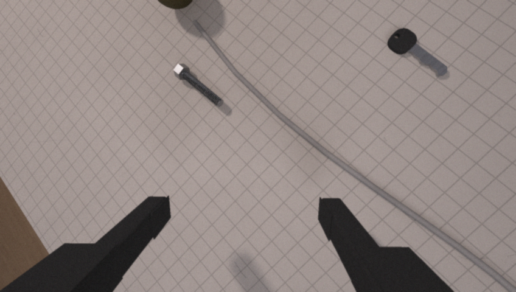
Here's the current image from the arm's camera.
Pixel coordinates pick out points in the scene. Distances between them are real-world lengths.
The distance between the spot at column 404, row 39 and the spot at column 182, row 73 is 188 mm.
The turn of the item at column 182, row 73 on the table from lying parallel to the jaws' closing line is 40 degrees.
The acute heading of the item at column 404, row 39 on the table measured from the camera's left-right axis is 47 degrees.
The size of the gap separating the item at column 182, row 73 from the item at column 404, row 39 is 142 mm.
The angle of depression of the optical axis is 78 degrees.
